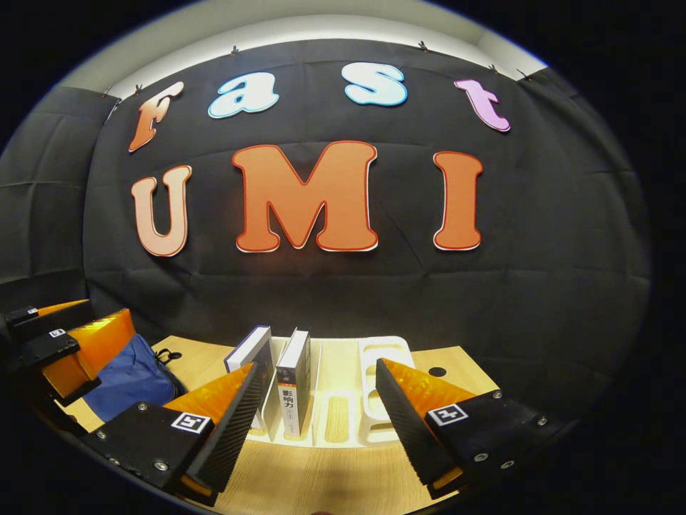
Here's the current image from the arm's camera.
### What's the camera depth reading for pixel (x=342, y=252), in mm? No need to be exact. Spell it out.
Five hundred sixty-five millimetres.

### Work out how far pixel (x=157, y=174) is from pixel (x=463, y=220). In mm, please. No need to be exact. Spell it out.
Nine hundred eleven millimetres.

### What is the distance between pixel (x=474, y=297) and pixel (x=133, y=174), measured point to point, in mm? No need to be exact. Spell it out.
One thousand two hundred eight millimetres.

### Could you estimate how far pixel (x=333, y=323) is from the camera, in mm? No need to be exact. Spell it out.
Six hundred twenty-nine millimetres.

### Where along the depth axis is pixel (x=474, y=297), counting from the camera, in mm? No need to be exact. Spell it out.
Six hundred nine millimetres.

### Any idea how far pixel (x=342, y=252) is from pixel (x=349, y=325), in mm? No need to be exact. Spell it out.
Two hundred forty-one millimetres.

### Quick one: depth of pixel (x=349, y=325), in mm? No need to be exact. Spell it out.
Six hundred thirty-one millimetres.

### For this image, determine the depth of pixel (x=157, y=174). In mm, please. No need to be exact. Spell it out.
Four hundred ninety-three millimetres.

